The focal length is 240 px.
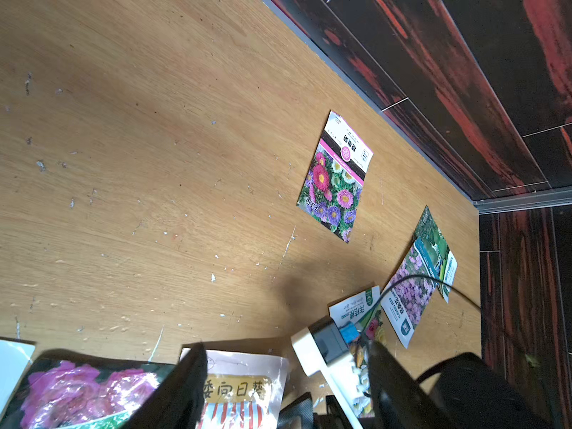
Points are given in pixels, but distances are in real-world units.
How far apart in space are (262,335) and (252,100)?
0.27 m

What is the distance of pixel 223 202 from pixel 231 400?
19.7cm

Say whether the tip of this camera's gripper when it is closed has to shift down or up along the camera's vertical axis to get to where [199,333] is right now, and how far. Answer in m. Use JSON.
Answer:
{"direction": "down", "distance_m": 0.061}

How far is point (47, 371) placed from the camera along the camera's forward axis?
17.4 centimetres

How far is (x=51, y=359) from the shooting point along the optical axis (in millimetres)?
176

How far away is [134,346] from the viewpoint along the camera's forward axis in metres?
0.21

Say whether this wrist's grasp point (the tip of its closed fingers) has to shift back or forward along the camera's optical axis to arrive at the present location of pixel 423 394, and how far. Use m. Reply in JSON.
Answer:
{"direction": "back", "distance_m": 0.026}

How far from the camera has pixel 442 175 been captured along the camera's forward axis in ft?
2.06

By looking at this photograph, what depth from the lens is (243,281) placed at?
27.5cm

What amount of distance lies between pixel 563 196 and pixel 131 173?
937mm

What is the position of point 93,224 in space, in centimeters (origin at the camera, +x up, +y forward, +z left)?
(-0.8, 20.4, 16.5)

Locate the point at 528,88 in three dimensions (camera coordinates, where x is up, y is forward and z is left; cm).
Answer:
(19.4, 40.1, -39.5)

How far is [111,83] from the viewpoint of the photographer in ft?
0.74

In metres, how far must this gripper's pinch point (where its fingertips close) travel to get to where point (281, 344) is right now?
0.22

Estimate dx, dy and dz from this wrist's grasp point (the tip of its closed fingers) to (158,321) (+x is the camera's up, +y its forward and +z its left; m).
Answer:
(-0.042, 0.127, 0.118)

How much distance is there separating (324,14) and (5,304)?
0.47 metres

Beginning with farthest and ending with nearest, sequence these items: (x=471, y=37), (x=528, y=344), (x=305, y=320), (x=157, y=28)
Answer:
(x=528, y=344) → (x=471, y=37) → (x=305, y=320) → (x=157, y=28)

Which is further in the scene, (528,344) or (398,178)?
(528,344)

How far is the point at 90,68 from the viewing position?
0.712ft

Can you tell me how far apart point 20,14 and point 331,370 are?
38.9 cm

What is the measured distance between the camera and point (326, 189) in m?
0.37

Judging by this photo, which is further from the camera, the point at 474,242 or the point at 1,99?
the point at 474,242

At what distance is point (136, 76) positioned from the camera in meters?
0.24

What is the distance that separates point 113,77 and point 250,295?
0.25 metres

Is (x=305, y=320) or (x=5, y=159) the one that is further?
(x=305, y=320)

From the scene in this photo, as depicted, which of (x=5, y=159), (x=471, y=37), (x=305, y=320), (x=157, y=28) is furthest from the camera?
(x=471, y=37)

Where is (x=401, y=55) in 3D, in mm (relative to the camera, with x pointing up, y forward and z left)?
(243, 400, -188)
